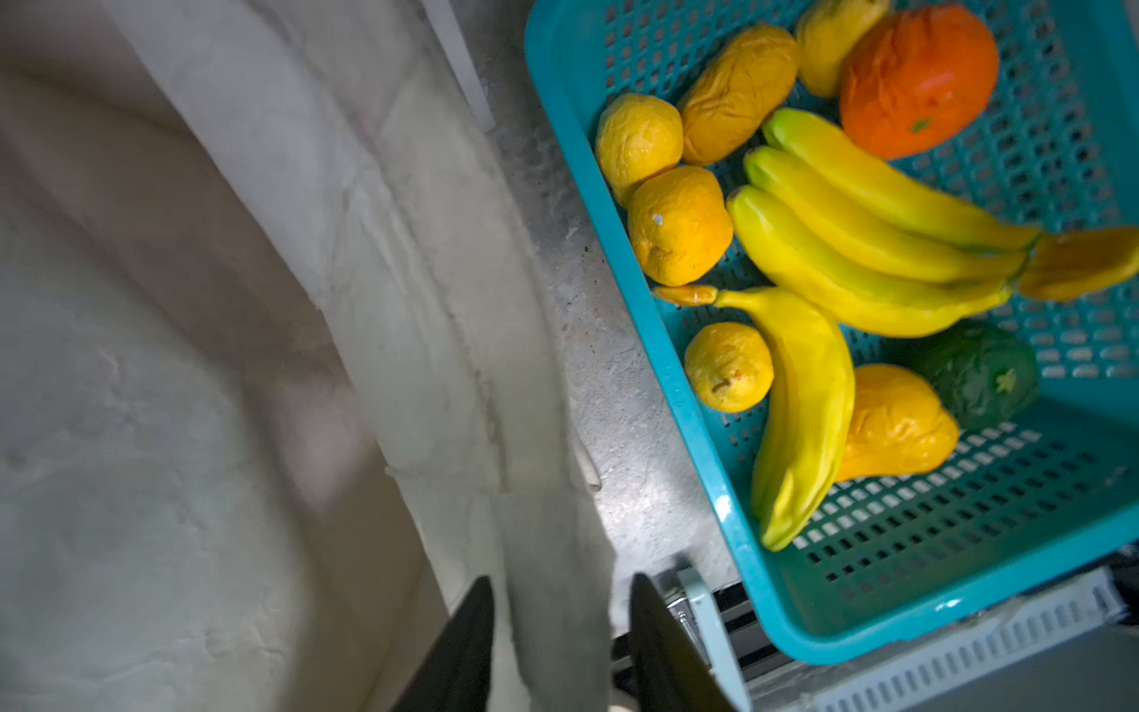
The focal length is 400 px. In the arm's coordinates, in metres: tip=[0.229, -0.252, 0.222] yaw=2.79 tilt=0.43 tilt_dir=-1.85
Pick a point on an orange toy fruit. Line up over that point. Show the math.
Orange toy fruit: at (923, 65)
Where the gripper would land: (565, 435)
Error right in the image ≈ 0.187 m
Error up in the image ≈ 0.193 m
Image right, in the arm's axes = (cos(yaw), sin(yaw)) = (cos(2.79), sin(2.79)) = (-0.939, 0.344)
Image up, in the arm's axes = (-sin(yaw), cos(yaw)) = (-0.344, -0.939)
Move = error right × image right + error up × image up = 0.187 × (-0.939, 0.344) + 0.193 × (-0.344, -0.939) = (-0.242, -0.117) m
New position = tip + move = (0.229, -0.252) + (-0.242, -0.117) = (-0.013, -0.369) m
Length of the move = √((-0.242)² + (-0.117)²) = 0.269 m
Lined up to begin with (within 0.02 m)? 0.269 ≥ 0.02, so no
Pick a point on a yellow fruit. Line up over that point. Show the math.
Yellow fruit: at (678, 216)
Where the gripper would land: (565, 435)
Error right in the image ≈ 0.067 m
Error up in the image ≈ 0.128 m
Image right, in the arm's axes = (cos(yaw), sin(yaw)) = (cos(2.79), sin(2.79)) = (-0.939, 0.344)
Image up, in the arm's axes = (-sin(yaw), cos(yaw)) = (-0.344, -0.939)
Move = error right × image right + error up × image up = 0.067 × (-0.939, 0.344) + 0.128 × (-0.344, -0.939) = (-0.107, -0.097) m
New position = tip + move = (0.229, -0.252) + (-0.107, -0.097) = (0.122, -0.349) m
Length of the move = √((-0.107)² + (-0.097)²) = 0.144 m
Lined up to begin with (within 0.02 m)? 0.144 ≥ 0.02, so no
